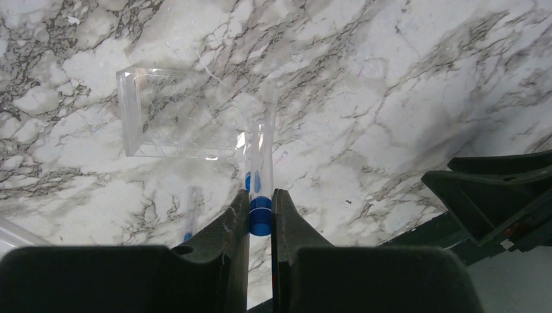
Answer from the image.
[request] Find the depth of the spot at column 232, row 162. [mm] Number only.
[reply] 307
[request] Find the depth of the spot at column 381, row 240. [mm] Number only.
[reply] 386
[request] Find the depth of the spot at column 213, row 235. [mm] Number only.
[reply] 84
